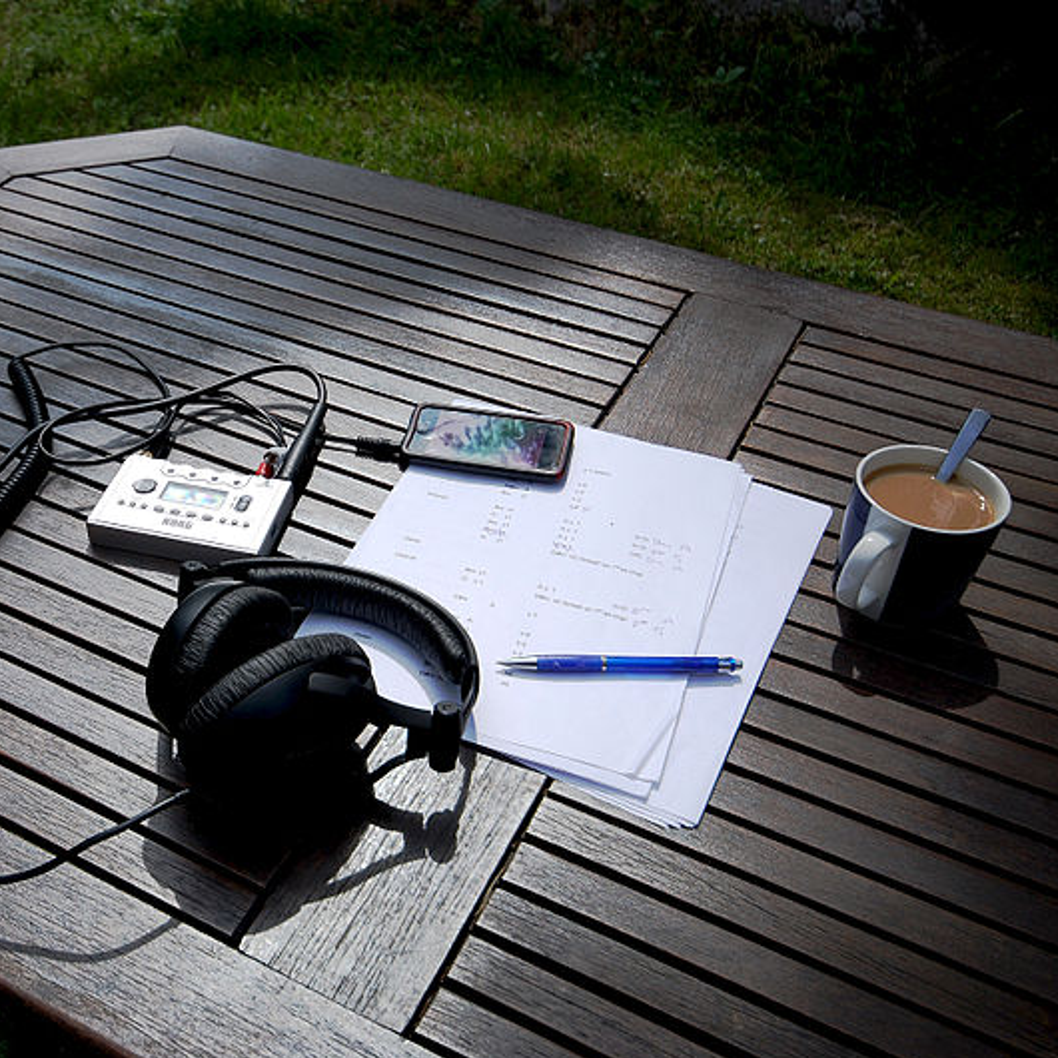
| est. distance the headphones at 292,677 to the smartphone at 490,442 (cm) | 31.5 |
| the blue ballpoint pen at 621,663 width, estimated (cm) | 0.9 |
| the headphone headband at 356,605 camera distance (cm) | 105.7 |
